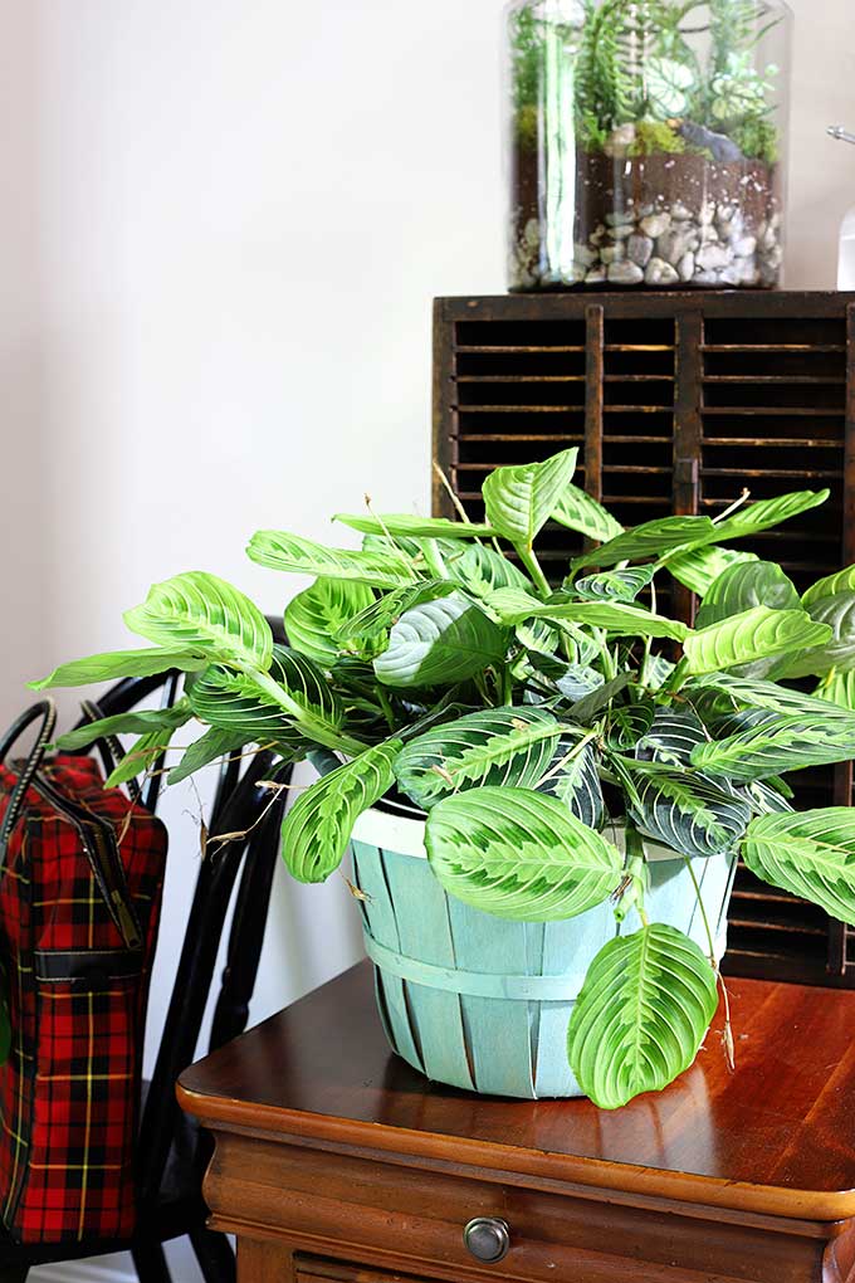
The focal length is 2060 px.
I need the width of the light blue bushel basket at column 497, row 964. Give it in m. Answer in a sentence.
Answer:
The breadth of the light blue bushel basket at column 497, row 964 is about 0.25 m.
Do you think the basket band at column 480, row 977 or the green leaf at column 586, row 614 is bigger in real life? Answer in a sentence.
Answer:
Of the basket band at column 480, row 977 and the green leaf at column 586, row 614, the one you would call bigger is the basket band.
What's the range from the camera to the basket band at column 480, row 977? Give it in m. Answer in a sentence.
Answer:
Seen from the camera, the basket band at column 480, row 977 lies at a depth of 1.45 m.
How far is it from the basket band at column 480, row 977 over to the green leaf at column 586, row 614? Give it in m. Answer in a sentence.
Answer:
From the basket band at column 480, row 977 to the green leaf at column 586, row 614 it is 0.28 m.
